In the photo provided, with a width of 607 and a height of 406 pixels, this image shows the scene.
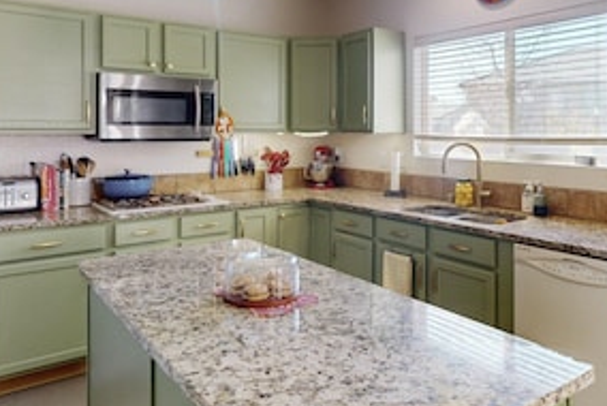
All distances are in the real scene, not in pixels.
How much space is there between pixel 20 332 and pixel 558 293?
2.78 m

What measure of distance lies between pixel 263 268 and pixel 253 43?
2.88 meters

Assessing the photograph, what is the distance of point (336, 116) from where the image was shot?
169 inches

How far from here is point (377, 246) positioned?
3488mm

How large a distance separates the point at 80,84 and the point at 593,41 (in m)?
3.07

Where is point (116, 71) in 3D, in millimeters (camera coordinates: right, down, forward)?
(-1188, -872, 3528)

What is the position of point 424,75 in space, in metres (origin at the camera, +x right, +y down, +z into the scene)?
(0.93, -0.97, 3.92)

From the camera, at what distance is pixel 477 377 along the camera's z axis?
1092 millimetres

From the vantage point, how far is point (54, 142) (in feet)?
12.0

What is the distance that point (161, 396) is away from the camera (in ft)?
4.45

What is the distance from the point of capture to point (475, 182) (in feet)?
11.6

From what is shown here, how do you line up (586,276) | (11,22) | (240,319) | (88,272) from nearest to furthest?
(240,319), (88,272), (586,276), (11,22)

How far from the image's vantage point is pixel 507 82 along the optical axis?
130 inches

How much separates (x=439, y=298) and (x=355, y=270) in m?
0.75

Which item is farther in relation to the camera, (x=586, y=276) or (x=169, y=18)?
(x=169, y=18)

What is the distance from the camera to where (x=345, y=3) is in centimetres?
459

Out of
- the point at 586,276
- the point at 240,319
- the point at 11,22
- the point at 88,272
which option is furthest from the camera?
the point at 11,22

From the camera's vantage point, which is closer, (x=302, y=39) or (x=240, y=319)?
(x=240, y=319)

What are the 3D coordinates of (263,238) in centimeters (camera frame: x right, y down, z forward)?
(-25, 22, 389)

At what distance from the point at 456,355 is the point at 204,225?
266 centimetres

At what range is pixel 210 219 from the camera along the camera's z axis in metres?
3.69

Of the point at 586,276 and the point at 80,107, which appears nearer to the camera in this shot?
the point at 586,276

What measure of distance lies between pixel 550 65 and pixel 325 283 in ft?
7.17
